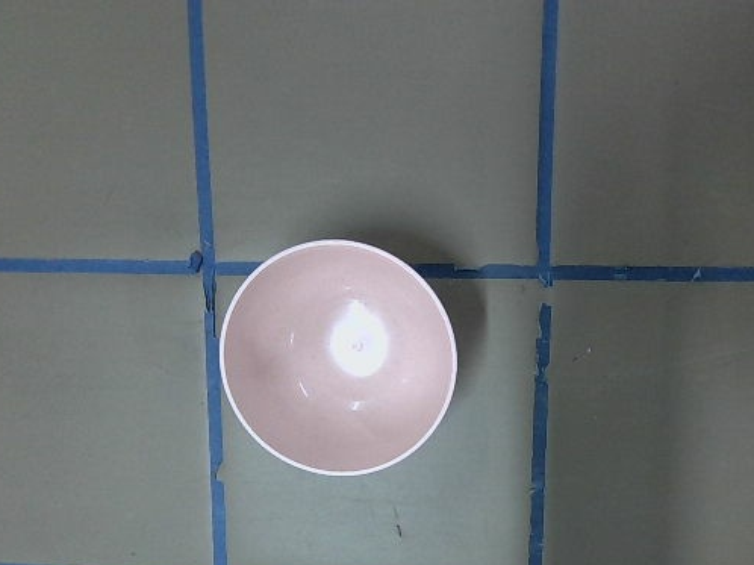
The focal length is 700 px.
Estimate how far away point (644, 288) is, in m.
0.492
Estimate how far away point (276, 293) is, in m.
0.459
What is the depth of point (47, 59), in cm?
48.5
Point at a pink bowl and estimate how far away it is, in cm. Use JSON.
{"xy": [339, 356], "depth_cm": 50.0}
